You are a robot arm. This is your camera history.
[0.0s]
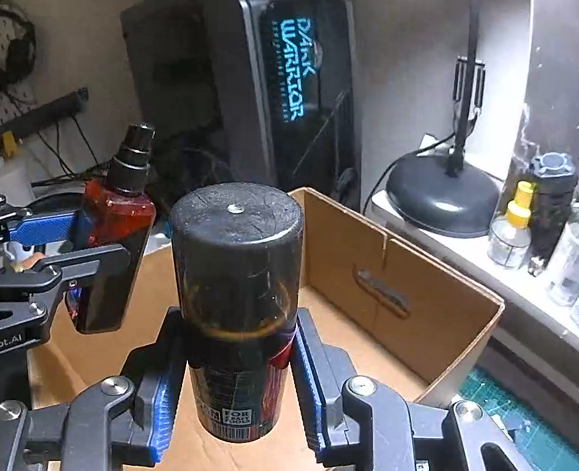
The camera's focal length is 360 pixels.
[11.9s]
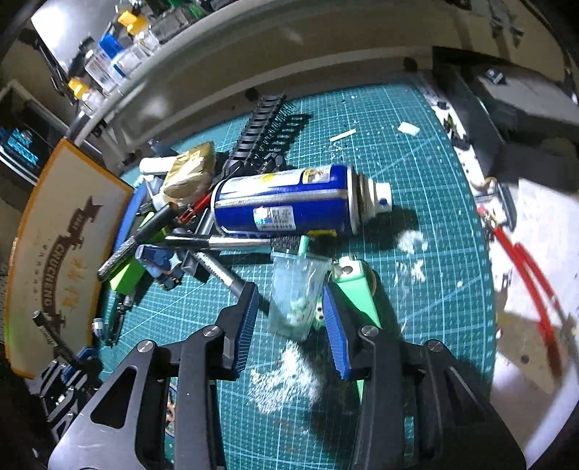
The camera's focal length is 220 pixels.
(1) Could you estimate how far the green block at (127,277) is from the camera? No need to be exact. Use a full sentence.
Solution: From the look of it, the green block at (127,277) is 185 mm from the camera.
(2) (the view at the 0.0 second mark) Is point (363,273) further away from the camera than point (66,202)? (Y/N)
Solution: N
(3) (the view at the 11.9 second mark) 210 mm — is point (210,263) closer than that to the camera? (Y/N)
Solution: Y
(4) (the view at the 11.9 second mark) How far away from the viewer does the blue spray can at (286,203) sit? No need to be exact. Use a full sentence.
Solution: From the look of it, the blue spray can at (286,203) is 125 mm from the camera.
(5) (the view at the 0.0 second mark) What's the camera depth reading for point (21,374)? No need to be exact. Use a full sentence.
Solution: Point (21,374) appears at a camera distance of 372 mm.
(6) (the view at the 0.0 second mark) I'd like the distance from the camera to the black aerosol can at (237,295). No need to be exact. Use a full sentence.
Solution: The black aerosol can at (237,295) appears at a camera distance of 80 mm.
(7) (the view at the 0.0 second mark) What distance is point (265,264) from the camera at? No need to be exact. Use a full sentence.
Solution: The image puts point (265,264) at a depth of 78 mm.
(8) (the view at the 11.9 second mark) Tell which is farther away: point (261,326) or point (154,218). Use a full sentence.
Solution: Checking point (261,326) against point (154,218), the farther from the camera turns out to be point (154,218).
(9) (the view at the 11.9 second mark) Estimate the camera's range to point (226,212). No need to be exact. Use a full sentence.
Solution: The camera sees point (226,212) at a depth of 140 mm.
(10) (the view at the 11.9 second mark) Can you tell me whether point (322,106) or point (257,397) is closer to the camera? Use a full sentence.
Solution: Checking point (322,106) against point (257,397), the one with less depth is point (257,397).
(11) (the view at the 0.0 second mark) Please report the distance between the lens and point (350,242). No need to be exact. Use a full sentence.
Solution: The estimated depth of point (350,242) from the camera is 397 mm.
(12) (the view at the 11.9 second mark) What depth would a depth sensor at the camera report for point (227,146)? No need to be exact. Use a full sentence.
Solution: The distance between the camera and point (227,146) comes out to 241 mm.
